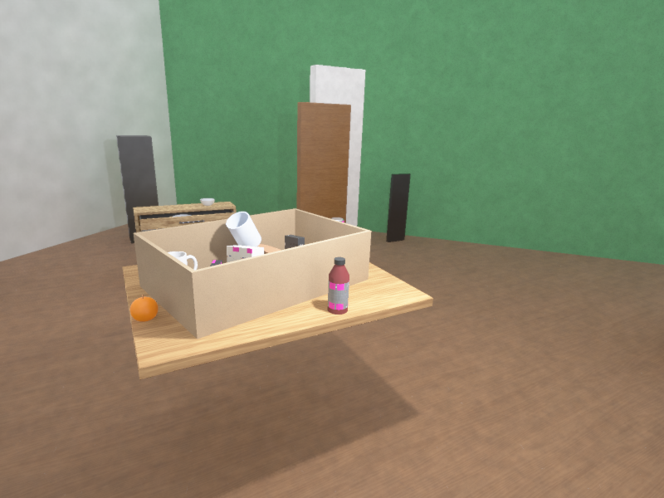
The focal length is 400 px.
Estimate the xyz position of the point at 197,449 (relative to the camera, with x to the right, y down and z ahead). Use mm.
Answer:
(-473, 707, 1410)

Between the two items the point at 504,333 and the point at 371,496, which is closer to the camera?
the point at 371,496

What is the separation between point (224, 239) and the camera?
137.5 centimetres

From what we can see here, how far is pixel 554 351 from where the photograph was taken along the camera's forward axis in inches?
82.69

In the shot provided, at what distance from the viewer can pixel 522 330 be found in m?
2.301

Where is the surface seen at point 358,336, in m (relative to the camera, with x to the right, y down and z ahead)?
(0.143, 0.478, 2.179)

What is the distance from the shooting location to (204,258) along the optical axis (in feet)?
4.402

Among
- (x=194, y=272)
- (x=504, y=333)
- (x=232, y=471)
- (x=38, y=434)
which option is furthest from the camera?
(x=504, y=333)

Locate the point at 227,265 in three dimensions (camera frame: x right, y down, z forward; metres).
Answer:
(-0.251, 0.039, 0.956)

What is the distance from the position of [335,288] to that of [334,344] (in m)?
1.100

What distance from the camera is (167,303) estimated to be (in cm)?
106.7

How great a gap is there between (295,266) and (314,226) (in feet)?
1.312

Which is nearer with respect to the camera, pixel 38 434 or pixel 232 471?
pixel 232 471

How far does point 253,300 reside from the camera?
1036 mm

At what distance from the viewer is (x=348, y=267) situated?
1257 millimetres

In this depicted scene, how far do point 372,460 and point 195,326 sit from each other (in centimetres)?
84.7

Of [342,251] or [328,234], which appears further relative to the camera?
[328,234]

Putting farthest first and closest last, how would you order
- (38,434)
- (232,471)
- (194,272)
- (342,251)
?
(38,434) → (232,471) → (342,251) → (194,272)

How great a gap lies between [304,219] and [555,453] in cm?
125.3

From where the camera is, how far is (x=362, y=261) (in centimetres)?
129.7

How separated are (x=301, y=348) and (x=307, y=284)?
988mm

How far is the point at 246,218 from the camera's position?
1.322 meters

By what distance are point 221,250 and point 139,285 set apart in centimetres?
27.9
